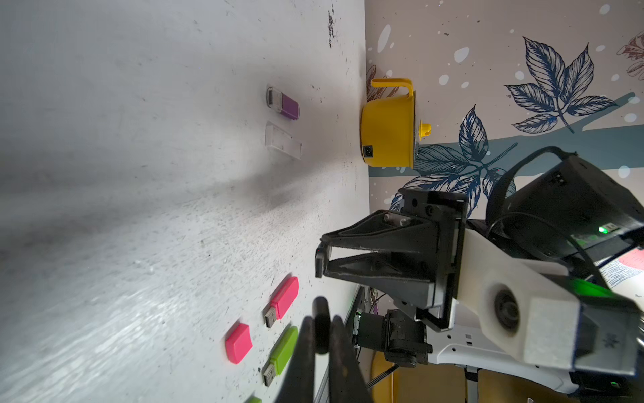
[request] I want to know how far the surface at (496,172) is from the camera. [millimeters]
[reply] Somewhere near 574 mm.
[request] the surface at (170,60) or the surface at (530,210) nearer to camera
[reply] the surface at (170,60)
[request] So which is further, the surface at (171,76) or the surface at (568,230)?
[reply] The surface at (568,230) sits farther back.
